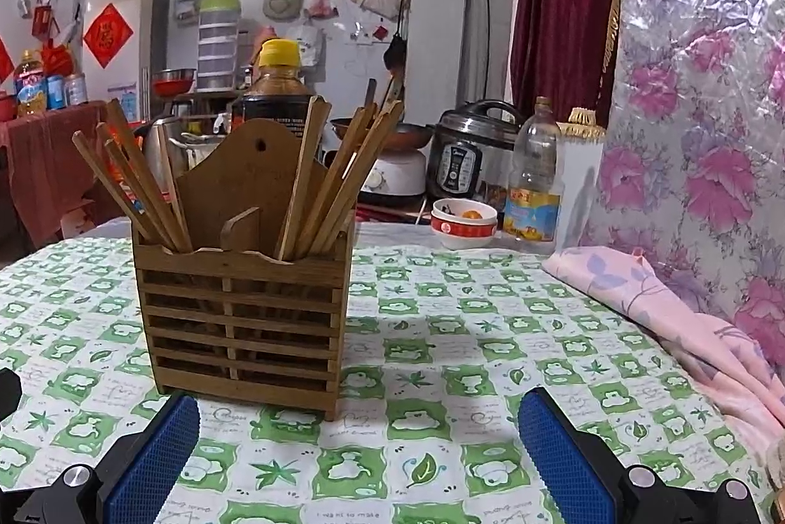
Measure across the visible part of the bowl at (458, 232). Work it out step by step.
Physical size: about 11.5 cm
Edges: (430, 223), (497, 223)
Apparent size = 497 - 430 = 67 px
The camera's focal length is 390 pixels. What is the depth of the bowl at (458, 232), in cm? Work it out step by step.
Distance from the camera = focal length * physical size / apparent size = 390 * 11.5 / 67 = 66.9 cm
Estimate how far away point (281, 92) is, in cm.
27.2
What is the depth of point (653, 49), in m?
0.38
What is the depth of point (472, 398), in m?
0.29
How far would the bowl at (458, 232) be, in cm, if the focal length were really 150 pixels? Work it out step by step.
Distance from the camera = focal length * physical size / apparent size = 150 * 11.5 / 67 = 25.7 cm
